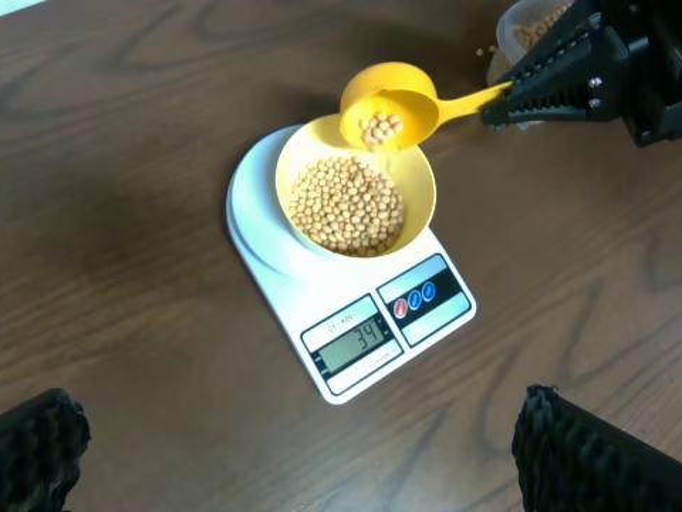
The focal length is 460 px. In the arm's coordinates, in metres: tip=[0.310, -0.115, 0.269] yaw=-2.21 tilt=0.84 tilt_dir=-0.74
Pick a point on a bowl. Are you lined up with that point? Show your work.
Bowl: pixel (418, 198)
Where the gripper would land if lowered straight down: (260, 434)
Offset right in the picture ≈ 0.113 m
Offset up in the picture ≈ 0.174 m
Picture right, in the arm's axes = (cos(yaw), sin(yaw)) = (cos(-2.21), sin(-2.21)) = (-0.597, -0.803)
Picture up, in the arm's axes = (-sin(yaw), cos(yaw)) = (0.803, -0.597)
Move = offset right × picture right + offset up × picture up = 0.113 × (-0.597, -0.803) + 0.174 × (0.803, -0.597) = (0.072, -0.195) m
New position = tip + move = (0.310, -0.115) + (0.072, -0.195) = (0.382, -0.310) m
Length of the move = √(0.072² + (-0.195)²) = 0.208 m
Lined up (within 0.02 m)? 0.208 ≥ 0.02, so no
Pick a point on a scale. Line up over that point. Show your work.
Scale: pixel (256, 226)
Where the gripper would land if lowered straight down: (260, 434)
Offset right in the picture ≈ -0.012 m
Offset up in the picture ≈ 0.154 m
Picture right, in the arm's axes = (cos(yaw), sin(yaw)) = (cos(-2.21), sin(-2.21)) = (-0.597, -0.803)
Picture up, in the arm's axes = (-sin(yaw), cos(yaw)) = (0.803, -0.597)
Move = offset right × picture right + offset up × picture up = -0.012 × (-0.597, -0.803) + 0.154 × (0.803, -0.597) = (0.131, -0.082) m
New position = tip + move = (0.310, -0.115) + (0.131, -0.082) = (0.441, -0.197) m
Length of the move = √(0.131² + (-0.082)²) = 0.155 m
Lined up to begin with (within 0.02 m)? 0.155 ≥ 0.02, so no
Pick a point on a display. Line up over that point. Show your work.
Display: pixel (354, 339)
Where the gripper would land if lowered straight down: (260, 434)
Offset right in the picture ≈ 0.069 m
Offset up in the picture ≈ 0.071 m
Picture right, in the arm's axes = (cos(yaw), sin(yaw)) = (cos(-2.21), sin(-2.21)) = (-0.597, -0.803)
Picture up, in the arm's axes = (-sin(yaw), cos(yaw)) = (0.803, -0.597)
Move = offset right × picture right + offset up × picture up = 0.069 × (-0.597, -0.803) + 0.071 × (0.803, -0.597) = (0.016, -0.098) m
New position = tip + move = (0.310, -0.115) + (0.016, -0.098) = (0.326, -0.213) m
Length of the move = √(0.016² + (-0.098)²) = 0.099 m
Lined up to begin with (within 0.02 m)? 0.099 ≥ 0.02, so no
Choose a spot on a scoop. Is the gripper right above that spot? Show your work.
Scoop: pixel (388, 110)
Where the gripper would land if lowered straight down: (260, 434)
Offset right in the picture ≈ 0.069 m
Offset up in the picture ≈ 0.195 m
Picture right, in the arm's axes = (cos(yaw), sin(yaw)) = (cos(-2.21), sin(-2.21)) = (-0.597, -0.803)
Picture up, in the arm's axes = (-sin(yaw), cos(yaw)) = (0.803, -0.597)
Move = offset right × picture right + offset up × picture up = 0.069 × (-0.597, -0.803) + 0.195 × (0.803, -0.597) = (0.115, -0.172) m
New position = tip + move = (0.310, -0.115) + (0.115, -0.172) = (0.425, -0.287) m
Length of the move = √(0.115² + (-0.172)²) = 0.207 m
Lined up (within 0.02 m)? 0.207 ≥ 0.02, so no
